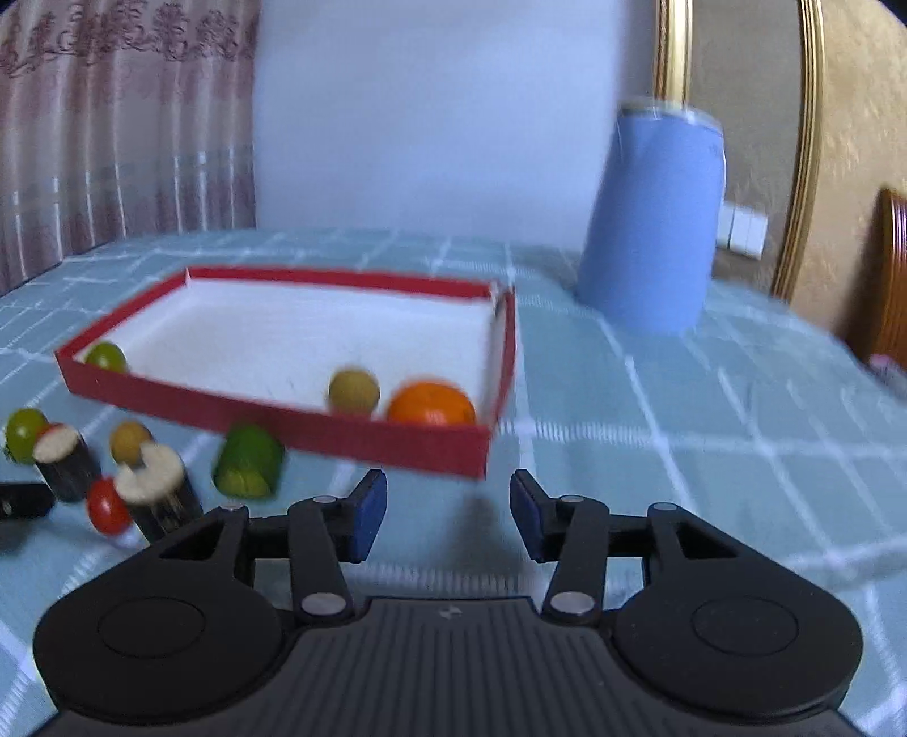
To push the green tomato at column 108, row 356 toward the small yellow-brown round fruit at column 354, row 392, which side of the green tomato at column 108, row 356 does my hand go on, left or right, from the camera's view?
left

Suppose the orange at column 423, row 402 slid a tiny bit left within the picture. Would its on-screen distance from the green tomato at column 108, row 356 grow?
no

